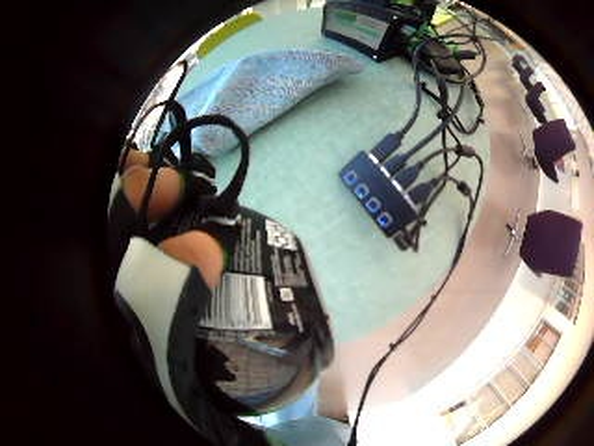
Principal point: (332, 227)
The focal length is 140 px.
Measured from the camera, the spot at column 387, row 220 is 128mm away.
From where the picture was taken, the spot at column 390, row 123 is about 137mm away.
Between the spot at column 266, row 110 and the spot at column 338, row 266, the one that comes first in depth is the spot at column 266, row 110.
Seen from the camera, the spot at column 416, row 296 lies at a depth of 188mm.
